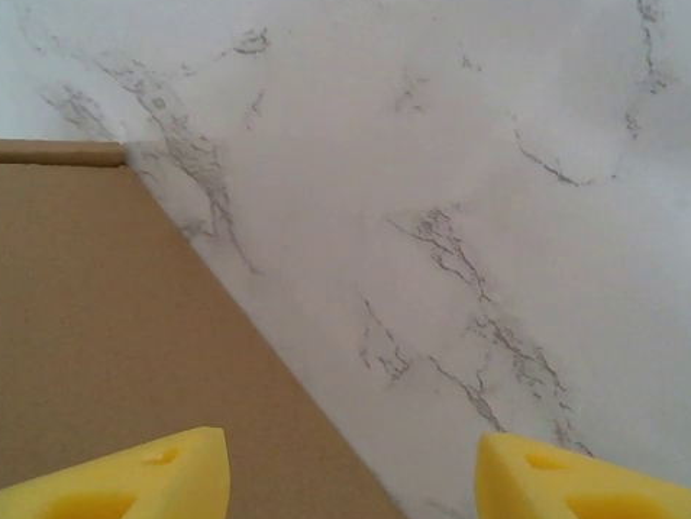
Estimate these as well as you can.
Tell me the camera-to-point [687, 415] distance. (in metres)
Estimated at 0.159 m.
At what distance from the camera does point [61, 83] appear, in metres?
Around 0.224 m.
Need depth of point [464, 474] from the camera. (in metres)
I'd say 0.189 m.
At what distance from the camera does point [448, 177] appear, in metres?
I'd estimate 0.172 m.
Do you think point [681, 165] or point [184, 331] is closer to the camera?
Closer: point [681, 165]
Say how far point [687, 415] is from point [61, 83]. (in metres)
It comes to 0.247 m.
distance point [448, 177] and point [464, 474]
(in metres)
Around 0.097 m.
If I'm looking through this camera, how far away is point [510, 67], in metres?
Roughly 0.159 m.
